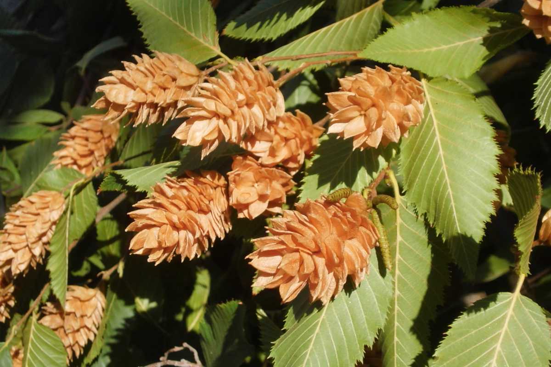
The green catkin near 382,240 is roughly 0.3 cm across.
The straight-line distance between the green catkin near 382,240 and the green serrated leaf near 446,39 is 7.4 cm.
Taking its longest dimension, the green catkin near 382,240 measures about 1.9 cm.
